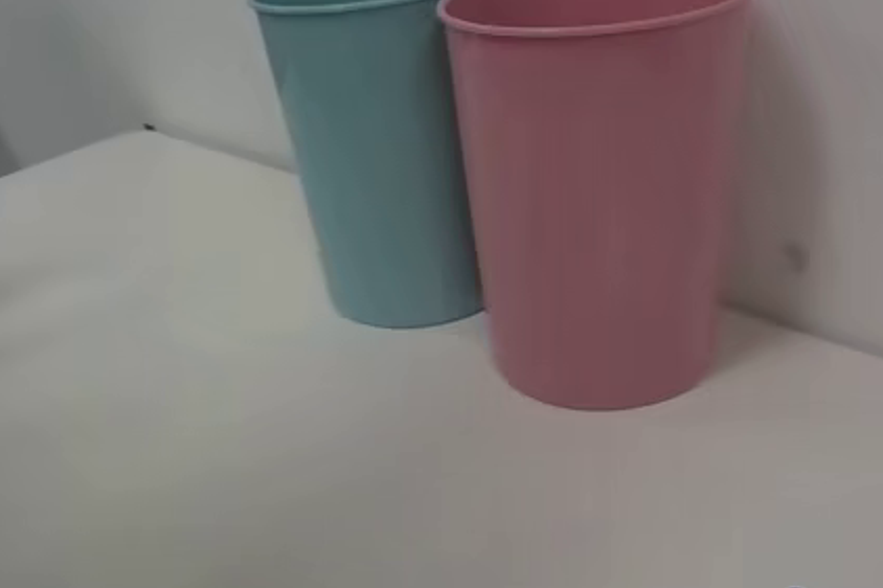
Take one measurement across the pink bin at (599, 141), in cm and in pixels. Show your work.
Actual size ≈ 14.2 cm
Edges: (469, 184), (729, 184)
Size in pixels = 729 − 469 = 260 px
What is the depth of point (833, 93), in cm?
45.8
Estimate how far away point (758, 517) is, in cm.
41.6
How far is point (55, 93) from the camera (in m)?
1.216
